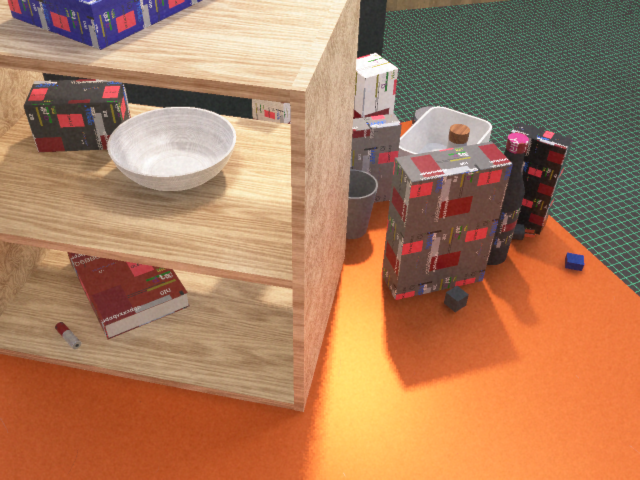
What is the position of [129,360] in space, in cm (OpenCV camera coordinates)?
(-26.8, 16.9, 92.8)

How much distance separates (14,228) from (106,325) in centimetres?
21.5

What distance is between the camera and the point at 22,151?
2.950ft

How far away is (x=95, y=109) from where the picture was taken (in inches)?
34.00

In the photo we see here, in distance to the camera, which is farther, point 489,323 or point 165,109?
point 489,323

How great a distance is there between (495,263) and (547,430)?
0.32 meters

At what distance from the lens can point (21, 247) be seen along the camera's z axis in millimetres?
1011

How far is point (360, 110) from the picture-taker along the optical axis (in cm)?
122.0

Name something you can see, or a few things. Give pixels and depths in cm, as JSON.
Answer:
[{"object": "box", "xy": [75, 113], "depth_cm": 86.4}, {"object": "book", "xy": [128, 292], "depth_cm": 98.5}]

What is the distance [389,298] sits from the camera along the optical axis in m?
1.04

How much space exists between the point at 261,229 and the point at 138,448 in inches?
12.83

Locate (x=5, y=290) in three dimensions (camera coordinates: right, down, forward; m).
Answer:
(-0.470, 0.076, 0.988)

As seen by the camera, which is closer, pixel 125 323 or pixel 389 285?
pixel 125 323

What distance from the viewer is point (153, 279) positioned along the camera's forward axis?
1.01 meters

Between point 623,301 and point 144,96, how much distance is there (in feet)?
3.44

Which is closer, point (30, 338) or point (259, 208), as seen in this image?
point (259, 208)

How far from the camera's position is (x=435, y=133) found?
1361mm

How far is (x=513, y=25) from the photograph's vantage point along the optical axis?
3.89 metres
